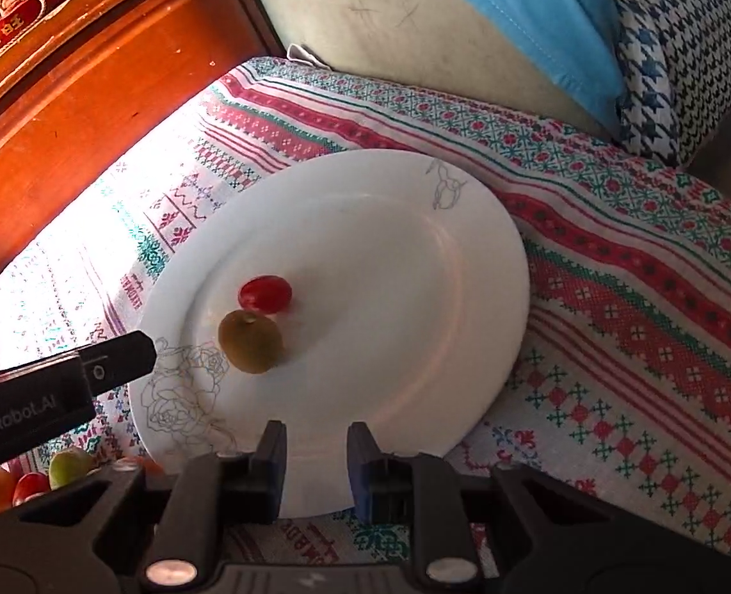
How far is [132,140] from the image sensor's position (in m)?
0.380

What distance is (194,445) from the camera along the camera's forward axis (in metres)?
0.190

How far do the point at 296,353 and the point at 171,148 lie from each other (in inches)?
10.09

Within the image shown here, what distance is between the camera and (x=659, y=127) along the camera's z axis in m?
0.269

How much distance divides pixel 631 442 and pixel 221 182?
11.44 inches

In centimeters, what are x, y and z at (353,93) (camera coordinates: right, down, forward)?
(-0.6, -14.6, 32.0)

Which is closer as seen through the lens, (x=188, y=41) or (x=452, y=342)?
(x=452, y=342)

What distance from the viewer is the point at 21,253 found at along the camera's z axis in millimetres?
341

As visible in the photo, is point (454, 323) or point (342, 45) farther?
point (342, 45)

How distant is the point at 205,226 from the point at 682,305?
0.849 ft

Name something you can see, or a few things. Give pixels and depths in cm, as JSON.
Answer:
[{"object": "yellow fruit", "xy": [251, 345], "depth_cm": 20.2}]

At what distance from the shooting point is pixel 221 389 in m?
0.213

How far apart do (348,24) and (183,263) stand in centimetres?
22.2

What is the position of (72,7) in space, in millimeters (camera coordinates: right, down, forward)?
(-219, -233, 270)

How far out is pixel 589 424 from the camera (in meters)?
0.157

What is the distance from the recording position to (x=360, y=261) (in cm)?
23.3

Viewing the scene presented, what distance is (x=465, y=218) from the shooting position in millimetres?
218
